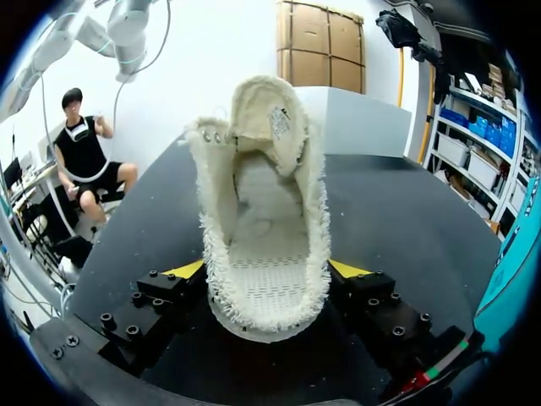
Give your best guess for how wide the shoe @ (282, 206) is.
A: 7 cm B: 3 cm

A: 7 cm

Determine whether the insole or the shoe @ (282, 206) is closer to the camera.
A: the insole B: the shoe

A: the insole

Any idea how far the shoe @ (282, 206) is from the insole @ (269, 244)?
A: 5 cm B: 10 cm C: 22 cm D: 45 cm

A: 5 cm

